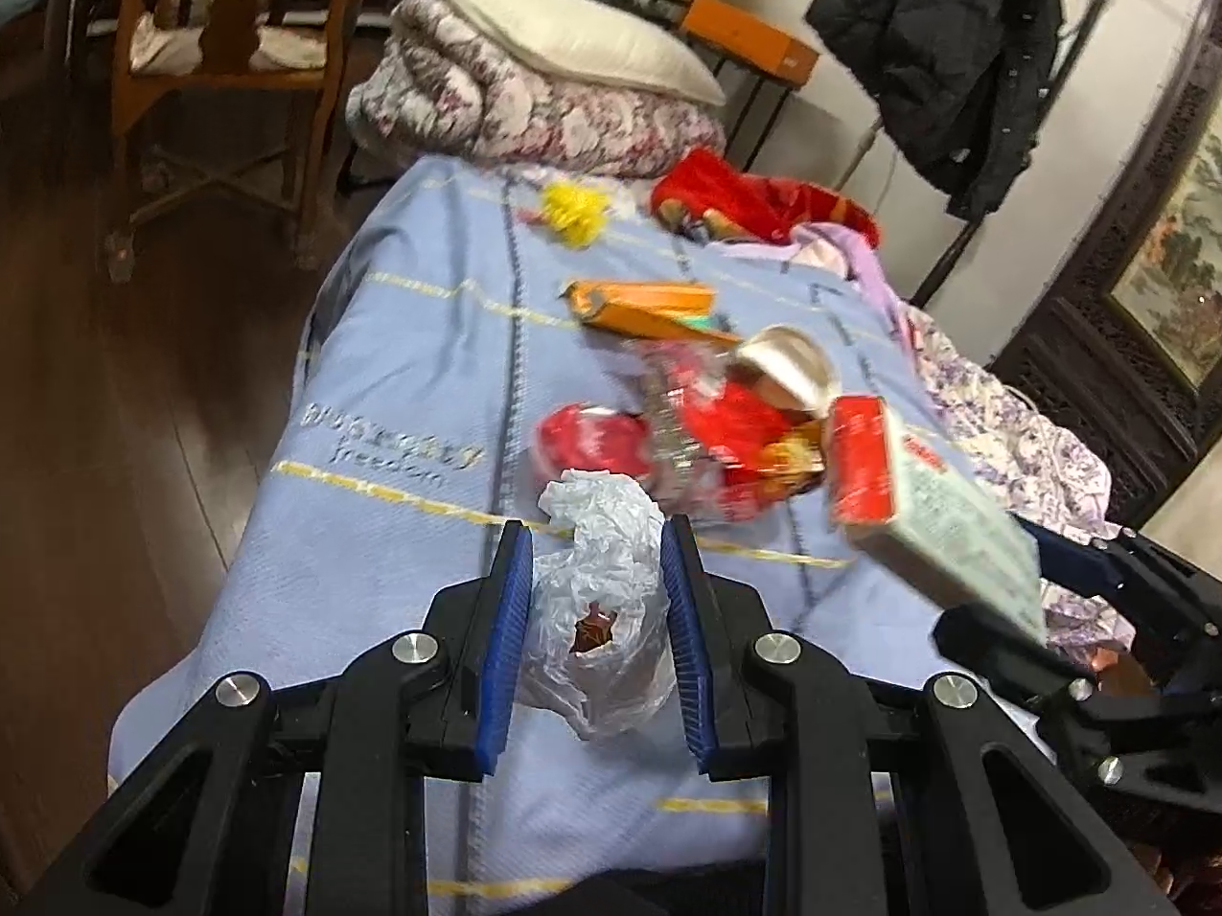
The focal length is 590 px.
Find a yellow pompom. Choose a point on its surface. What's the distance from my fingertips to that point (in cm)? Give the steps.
Where the fingertips would meet: at (598, 542), depth: about 13.1 cm
Yellow pompom: at (573, 209), depth: about 43.5 cm
Forward = object depth - fingertip depth = 43.5 - 13.1 = 30.4 cm
Right of the fingertips: about -1.9 cm
Down from the fingertips: about -17.0 cm
Distance = sqrt(forward^2 + right^2 + down^2) = sqrt(30.4^2 + (-1.9)^2 + (-17.0)^2) = 34.9 cm
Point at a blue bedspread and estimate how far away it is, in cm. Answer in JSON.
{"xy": [440, 334], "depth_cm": 32.6}
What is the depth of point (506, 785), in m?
0.167
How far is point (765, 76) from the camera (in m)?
1.378
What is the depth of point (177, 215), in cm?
105.1
